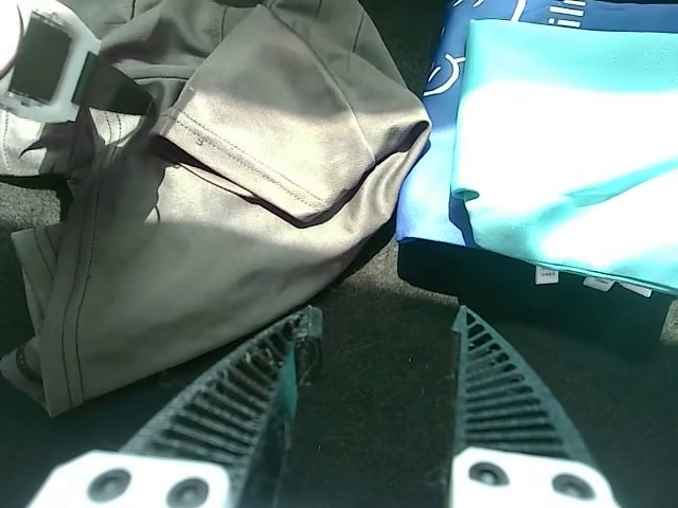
Measured from the camera, the shirt seen at 233,191 is 11.9 in away.
The range from the camera to the point at 487,428 is 3.6 in.
From where the picture was taken, the point at 277,195 is about 11.6 in away.
From the camera, the point at 140,413 is more distant than the point at 220,405 by 7.7 in.
The distance from the camera to the point at 375,269 is 12.3 in.
Judging by eye, the point at 102,230 is 11.5 in from the camera.
Looking through the camera, the point at 610,306 is about 12.3 in away.
The 3D distance between the point at 140,413 and the shirt seen at 233,191 comes to 5.8 in.
